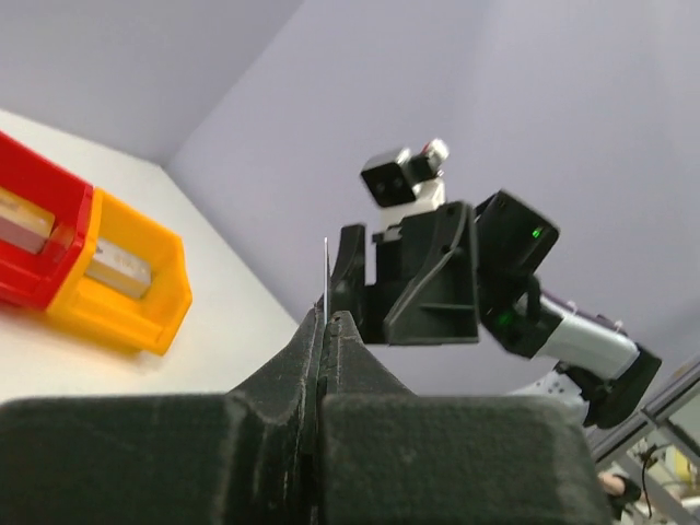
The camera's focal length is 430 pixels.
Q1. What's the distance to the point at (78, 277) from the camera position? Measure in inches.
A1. 15 in

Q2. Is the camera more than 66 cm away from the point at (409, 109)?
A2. yes

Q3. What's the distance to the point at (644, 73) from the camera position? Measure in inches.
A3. 29 in

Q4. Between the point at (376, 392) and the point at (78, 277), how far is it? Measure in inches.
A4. 16 in

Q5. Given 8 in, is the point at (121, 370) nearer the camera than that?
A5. no

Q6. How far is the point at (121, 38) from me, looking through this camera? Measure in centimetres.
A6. 69 cm

